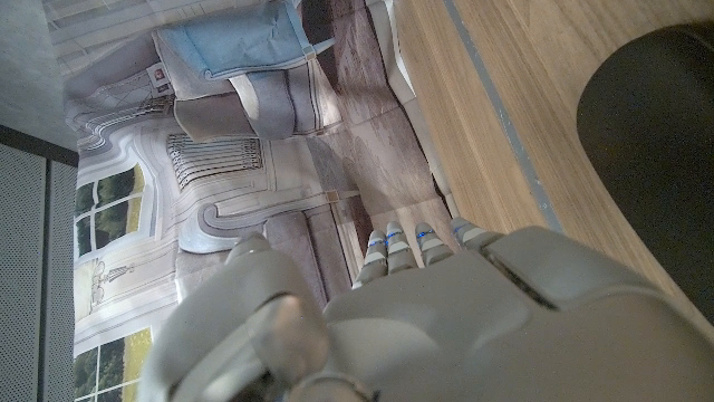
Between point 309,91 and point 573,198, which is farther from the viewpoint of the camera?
point 309,91

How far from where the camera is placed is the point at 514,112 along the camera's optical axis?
0.838 feet

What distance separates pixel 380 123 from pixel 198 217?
1.419ft

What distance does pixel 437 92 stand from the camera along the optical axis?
17.57 inches

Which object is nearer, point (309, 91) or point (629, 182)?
point (629, 182)

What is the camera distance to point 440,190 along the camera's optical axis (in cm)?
53.6

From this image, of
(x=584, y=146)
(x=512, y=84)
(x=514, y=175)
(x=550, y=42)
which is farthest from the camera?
(x=514, y=175)

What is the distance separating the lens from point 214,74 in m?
0.620

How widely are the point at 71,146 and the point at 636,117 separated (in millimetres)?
1891

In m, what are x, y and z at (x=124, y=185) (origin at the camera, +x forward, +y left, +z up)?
(0.584, 0.552, 0.060)

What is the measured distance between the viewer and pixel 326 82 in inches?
23.91

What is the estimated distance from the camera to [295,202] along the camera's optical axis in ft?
1.609

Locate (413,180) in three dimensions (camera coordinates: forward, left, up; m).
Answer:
(0.541, -0.121, 0.067)

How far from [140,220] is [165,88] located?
33.6 cm

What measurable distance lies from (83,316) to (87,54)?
657 millimetres

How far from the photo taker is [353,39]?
580 mm

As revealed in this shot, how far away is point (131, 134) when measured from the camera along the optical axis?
56.4 cm

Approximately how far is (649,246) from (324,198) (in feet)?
1.433

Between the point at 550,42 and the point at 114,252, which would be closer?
the point at 550,42

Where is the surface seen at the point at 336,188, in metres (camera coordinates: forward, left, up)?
(0.522, 0.046, 0.049)

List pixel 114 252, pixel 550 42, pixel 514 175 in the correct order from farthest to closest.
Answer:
pixel 114 252 > pixel 514 175 > pixel 550 42

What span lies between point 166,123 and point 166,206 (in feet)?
0.618

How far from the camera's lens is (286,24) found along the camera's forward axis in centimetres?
57.1
